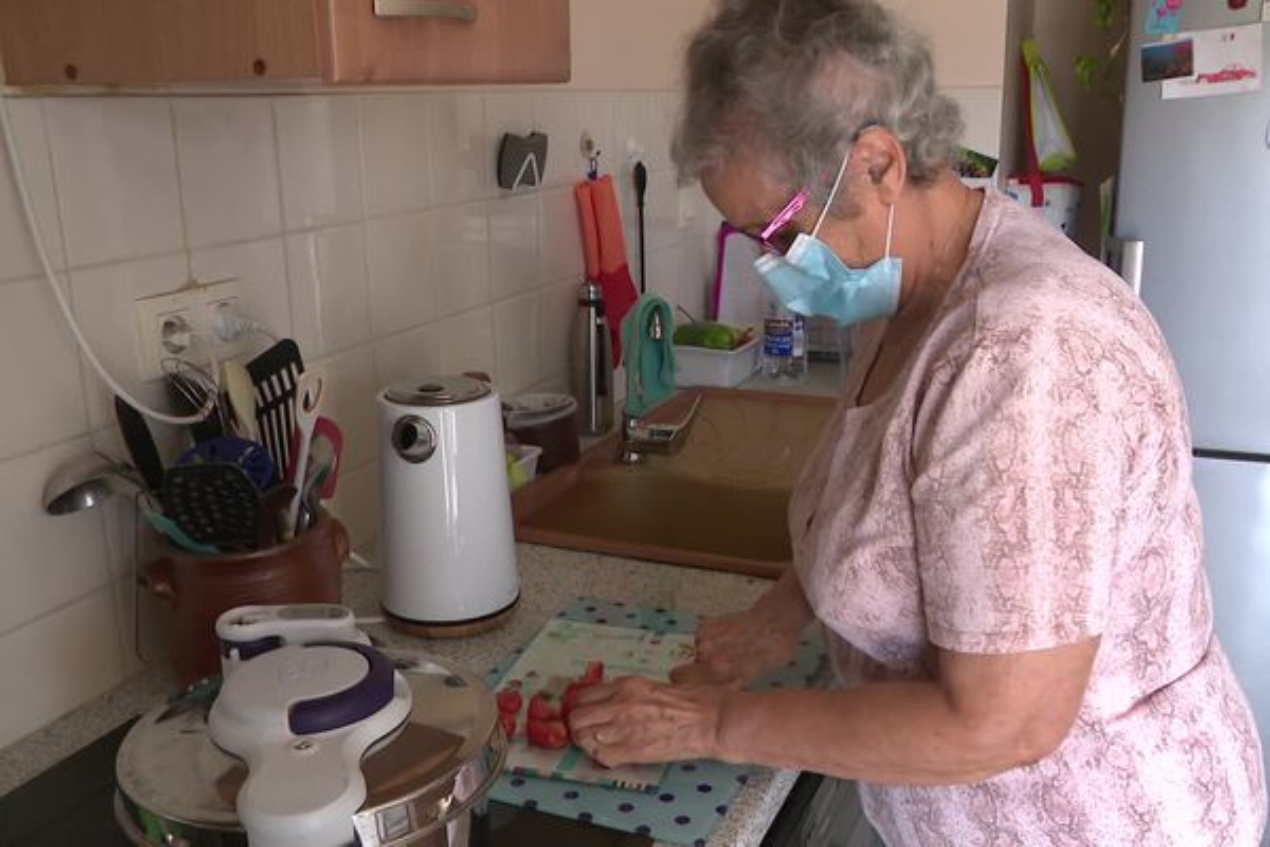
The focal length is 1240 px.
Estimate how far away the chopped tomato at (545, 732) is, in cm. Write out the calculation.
Opposite edges: (525, 735), (569, 735)
Actual size ≈ 3.7 cm
Size in pixels = 569 − 525 = 44 px
Depth = focal length × actual size / size in pixels = 1240 × 3.7 / 44 = 104.3 cm
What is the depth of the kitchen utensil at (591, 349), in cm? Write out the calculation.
Opposite edges: (589, 280), (592, 437)
Actual size ≈ 25.1 cm
Size in pixels = √((592 − 589)² + (437 − 280)²) = 157 px
Depth = focal length × actual size / size in pixels = 1240 × 25.1 / 157 = 198.2 cm
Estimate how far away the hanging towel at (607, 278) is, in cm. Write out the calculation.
Opposite edges: (579, 181), (619, 362)
Actual size ≈ 31.0 cm
Size in pixels = √((619 − 579)² + (362 − 181)²) = 185 px
Depth = focal length × actual size / size in pixels = 1240 × 31.0 / 185 = 207.8 cm
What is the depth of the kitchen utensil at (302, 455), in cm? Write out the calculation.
Opposite edges: (312, 374), (287, 539)
Actual size ≈ 15.5 cm
Size in pixels = √((312 − 287)² + (539 − 374)²) = 167 px
Depth = focal length × actual size / size in pixels = 1240 × 15.5 / 167 = 115.1 cm
